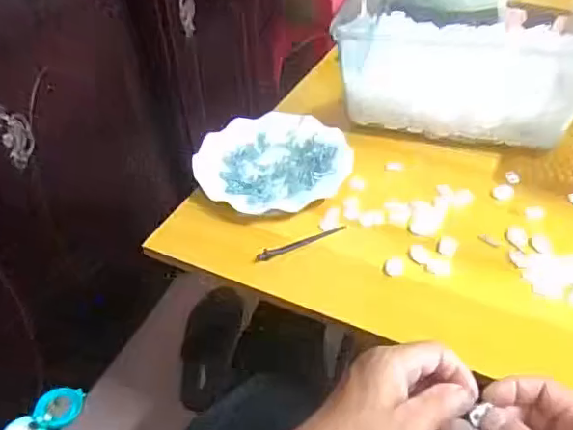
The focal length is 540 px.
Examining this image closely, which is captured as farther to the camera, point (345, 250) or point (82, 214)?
point (82, 214)

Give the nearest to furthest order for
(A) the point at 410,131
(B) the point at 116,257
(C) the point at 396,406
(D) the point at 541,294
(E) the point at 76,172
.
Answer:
(C) the point at 396,406 → (D) the point at 541,294 → (A) the point at 410,131 → (E) the point at 76,172 → (B) the point at 116,257

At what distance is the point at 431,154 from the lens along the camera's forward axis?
66.3 cm

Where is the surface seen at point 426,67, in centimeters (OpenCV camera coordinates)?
(18.5, -19.5, 71.3)

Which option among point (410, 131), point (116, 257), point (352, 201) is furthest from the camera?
point (116, 257)

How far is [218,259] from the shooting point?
547mm

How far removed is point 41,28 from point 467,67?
540 millimetres

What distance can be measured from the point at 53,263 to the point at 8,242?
87mm

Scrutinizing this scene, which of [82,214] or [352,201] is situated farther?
[82,214]

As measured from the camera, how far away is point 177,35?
90.2cm

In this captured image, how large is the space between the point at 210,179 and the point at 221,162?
4.2cm

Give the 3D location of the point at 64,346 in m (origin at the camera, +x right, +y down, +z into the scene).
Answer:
(-0.351, 0.208, 0.854)

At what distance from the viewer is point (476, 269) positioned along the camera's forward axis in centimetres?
53.3

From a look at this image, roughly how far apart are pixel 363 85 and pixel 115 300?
569 millimetres

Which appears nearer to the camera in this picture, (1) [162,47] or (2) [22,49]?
(2) [22,49]

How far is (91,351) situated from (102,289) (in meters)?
0.11

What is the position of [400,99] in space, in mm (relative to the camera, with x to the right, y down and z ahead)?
(145, -146, 685)

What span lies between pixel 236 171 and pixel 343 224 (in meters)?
0.15

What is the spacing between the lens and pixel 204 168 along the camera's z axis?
0.65 metres

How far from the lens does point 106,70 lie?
0.80 meters

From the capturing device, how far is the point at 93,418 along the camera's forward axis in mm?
955

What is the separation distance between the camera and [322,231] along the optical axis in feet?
1.90

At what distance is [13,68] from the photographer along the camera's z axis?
662 mm
